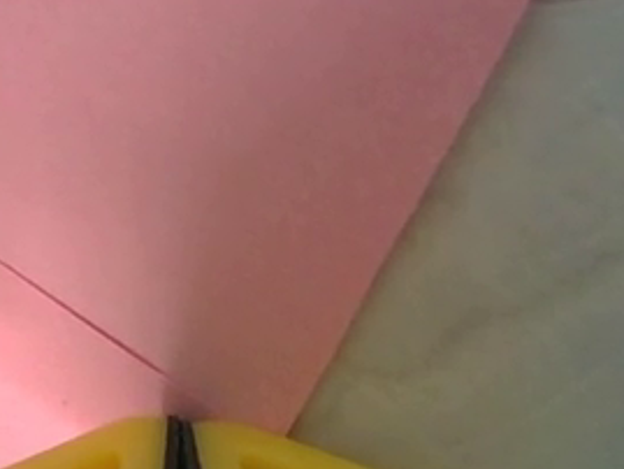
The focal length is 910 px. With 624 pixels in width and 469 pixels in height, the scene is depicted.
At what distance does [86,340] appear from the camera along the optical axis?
0.309 ft

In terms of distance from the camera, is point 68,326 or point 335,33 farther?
point 68,326

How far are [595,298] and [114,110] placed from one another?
0.04 meters

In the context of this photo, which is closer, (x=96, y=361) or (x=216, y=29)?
(x=216, y=29)

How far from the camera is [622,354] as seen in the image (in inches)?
2.85

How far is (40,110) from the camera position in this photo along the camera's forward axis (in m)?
0.08

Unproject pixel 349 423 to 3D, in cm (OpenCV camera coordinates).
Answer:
(0.3, 1.7, 8.6)

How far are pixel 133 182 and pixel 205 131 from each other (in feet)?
0.03

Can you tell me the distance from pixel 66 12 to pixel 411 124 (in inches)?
1.24

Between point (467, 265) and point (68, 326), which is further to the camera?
point (68, 326)

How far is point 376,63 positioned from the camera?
68 millimetres

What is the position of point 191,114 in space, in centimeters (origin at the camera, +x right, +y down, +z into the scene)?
(-1.0, -1.0, 7.7)

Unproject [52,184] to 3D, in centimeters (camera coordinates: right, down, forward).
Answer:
(-2.5, -0.5, 8.6)

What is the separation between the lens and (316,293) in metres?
0.08

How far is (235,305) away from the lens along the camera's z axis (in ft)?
0.28

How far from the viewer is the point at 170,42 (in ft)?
0.24

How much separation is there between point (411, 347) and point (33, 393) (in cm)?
4.6

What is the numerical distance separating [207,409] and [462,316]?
2.9 centimetres

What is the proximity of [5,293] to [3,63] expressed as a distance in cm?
2.7

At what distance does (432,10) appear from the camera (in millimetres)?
65

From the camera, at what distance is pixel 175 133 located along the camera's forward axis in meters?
0.08
